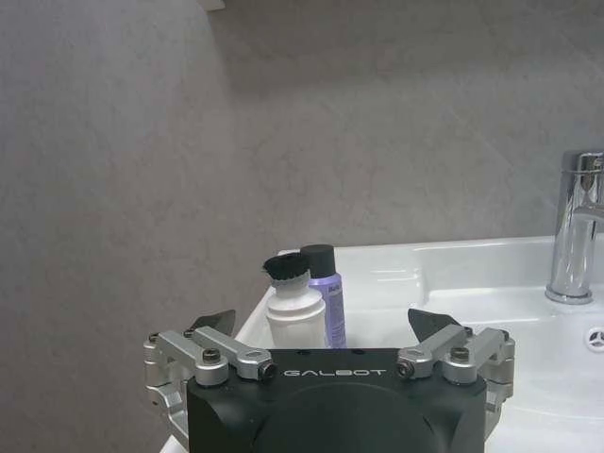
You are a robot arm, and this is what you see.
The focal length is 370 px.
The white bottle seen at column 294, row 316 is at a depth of 11.2 in.
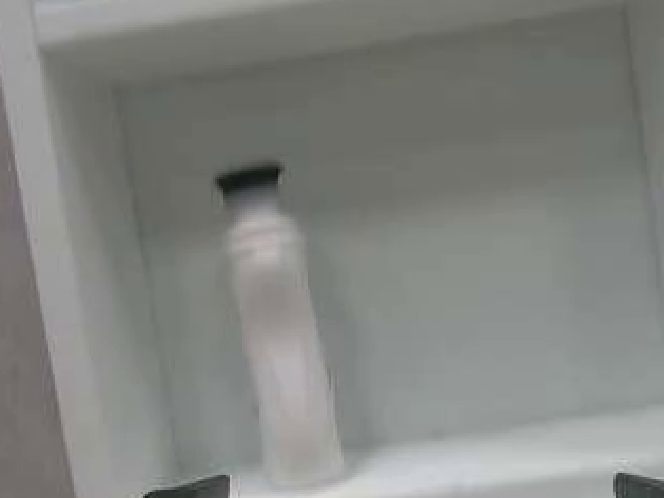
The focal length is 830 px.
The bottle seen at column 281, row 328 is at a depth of 14.3 in.
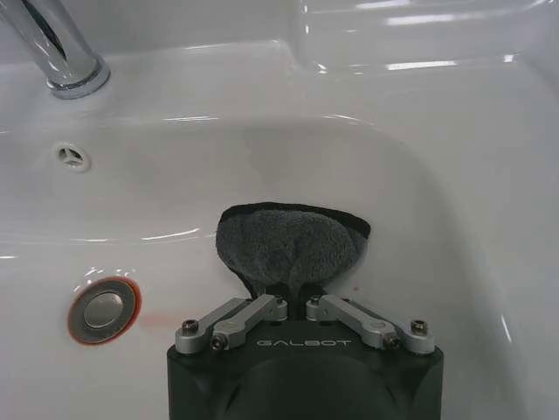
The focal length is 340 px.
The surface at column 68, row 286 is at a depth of 12.3 in.
